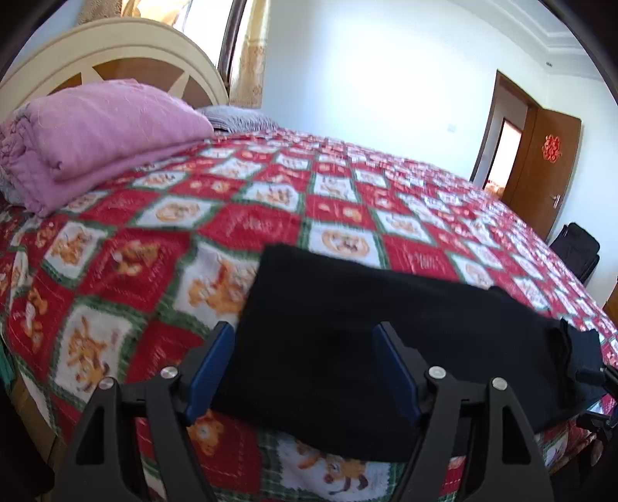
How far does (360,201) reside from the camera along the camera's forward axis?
1.227ft

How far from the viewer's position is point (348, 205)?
1.128 ft

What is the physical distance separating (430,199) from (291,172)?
0.38 m

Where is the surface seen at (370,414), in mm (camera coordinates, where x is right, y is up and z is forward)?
(37, -82, 106)

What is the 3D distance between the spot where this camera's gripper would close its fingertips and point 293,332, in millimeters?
8

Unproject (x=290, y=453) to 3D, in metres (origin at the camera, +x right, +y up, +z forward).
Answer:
(-0.006, -0.103, 0.097)

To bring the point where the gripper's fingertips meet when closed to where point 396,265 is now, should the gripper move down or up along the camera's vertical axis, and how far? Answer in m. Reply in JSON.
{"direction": "up", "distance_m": 0.033}

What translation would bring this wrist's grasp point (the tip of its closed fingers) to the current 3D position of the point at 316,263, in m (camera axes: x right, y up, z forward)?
(0.011, 0.034, 0.036)

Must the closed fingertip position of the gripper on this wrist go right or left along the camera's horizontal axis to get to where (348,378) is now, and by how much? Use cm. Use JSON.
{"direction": "right", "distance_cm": 2.6}

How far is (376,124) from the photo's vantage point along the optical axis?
1.95 m

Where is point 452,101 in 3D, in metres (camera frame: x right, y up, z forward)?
(1.546, 1.663, 1.627)

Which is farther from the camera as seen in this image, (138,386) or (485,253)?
(485,253)

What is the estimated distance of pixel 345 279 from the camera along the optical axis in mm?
161

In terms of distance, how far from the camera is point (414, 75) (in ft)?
5.12

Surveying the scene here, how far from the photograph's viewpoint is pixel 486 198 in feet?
2.97

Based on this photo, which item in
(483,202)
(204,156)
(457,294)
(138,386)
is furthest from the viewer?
(483,202)

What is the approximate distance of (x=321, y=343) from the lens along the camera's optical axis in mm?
132

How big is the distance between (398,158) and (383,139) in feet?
3.69

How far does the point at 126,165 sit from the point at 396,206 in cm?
51.3

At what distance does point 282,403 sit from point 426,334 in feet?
0.35

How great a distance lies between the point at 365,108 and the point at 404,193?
195.4 cm

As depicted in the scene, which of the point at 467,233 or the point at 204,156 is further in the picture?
the point at 204,156

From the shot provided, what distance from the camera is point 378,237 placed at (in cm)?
27.3

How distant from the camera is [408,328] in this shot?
14.6 centimetres

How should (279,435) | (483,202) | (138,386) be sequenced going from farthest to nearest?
1. (483,202)
2. (279,435)
3. (138,386)

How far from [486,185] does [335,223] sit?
4930mm

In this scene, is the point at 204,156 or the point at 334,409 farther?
the point at 204,156
